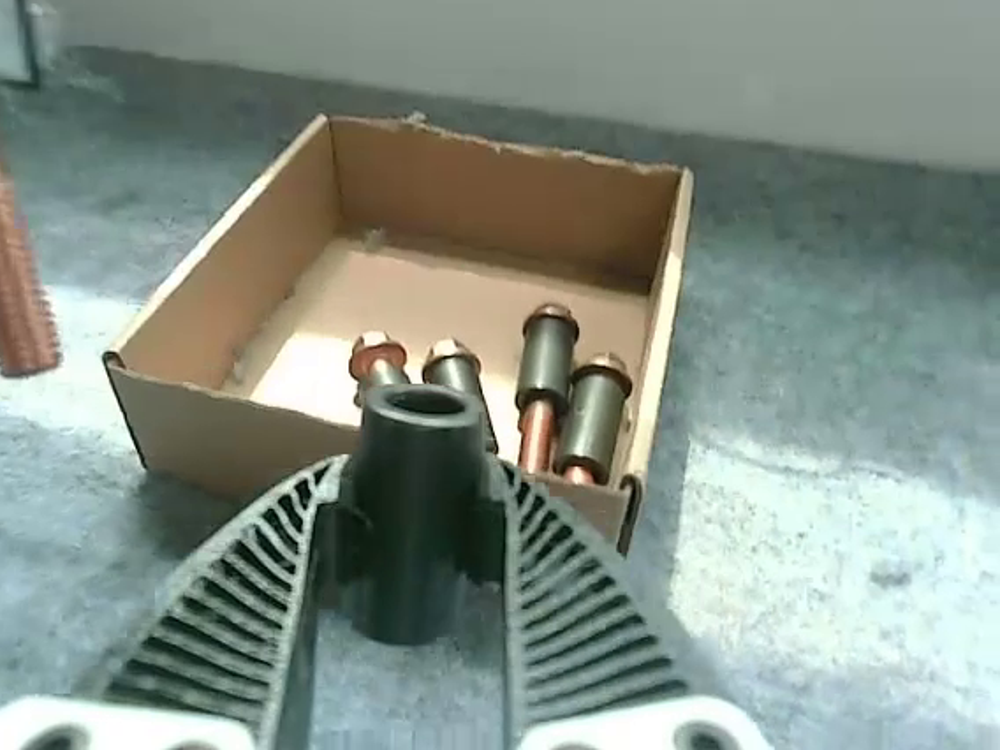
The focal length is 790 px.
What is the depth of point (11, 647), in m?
0.21
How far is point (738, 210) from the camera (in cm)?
37.4
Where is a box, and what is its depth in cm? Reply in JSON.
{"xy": [414, 231], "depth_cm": 35.6}
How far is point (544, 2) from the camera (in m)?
0.41
